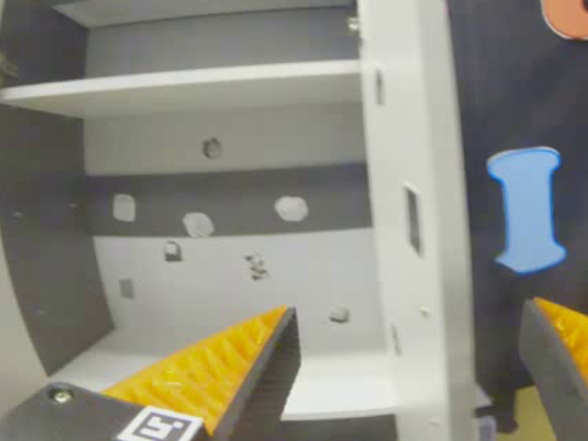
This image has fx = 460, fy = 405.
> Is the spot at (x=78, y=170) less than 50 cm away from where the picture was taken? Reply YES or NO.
NO
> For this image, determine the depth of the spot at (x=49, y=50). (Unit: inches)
Approx. 20 in
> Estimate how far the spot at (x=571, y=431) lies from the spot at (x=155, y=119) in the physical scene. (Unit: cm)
Approx. 65 cm
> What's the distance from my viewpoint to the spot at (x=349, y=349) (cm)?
Approx. 68 cm
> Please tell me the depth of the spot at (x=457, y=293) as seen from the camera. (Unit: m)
Approx. 0.18 m
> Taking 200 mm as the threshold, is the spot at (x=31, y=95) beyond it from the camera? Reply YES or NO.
YES
